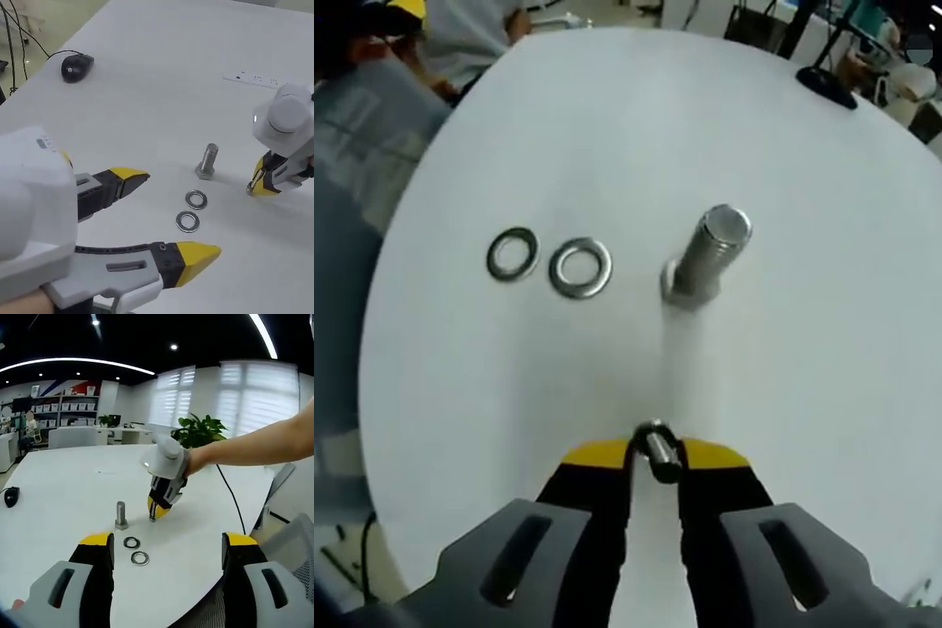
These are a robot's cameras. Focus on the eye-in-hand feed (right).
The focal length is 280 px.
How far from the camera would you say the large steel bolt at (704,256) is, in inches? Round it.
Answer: 4in
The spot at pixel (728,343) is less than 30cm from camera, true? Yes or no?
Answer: yes
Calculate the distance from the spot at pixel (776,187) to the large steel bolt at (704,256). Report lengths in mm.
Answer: 127mm
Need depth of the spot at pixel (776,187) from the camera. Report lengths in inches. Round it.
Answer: 7in
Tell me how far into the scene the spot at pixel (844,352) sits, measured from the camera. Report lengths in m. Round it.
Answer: 0.14m
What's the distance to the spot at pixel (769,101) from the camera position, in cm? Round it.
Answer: 20cm
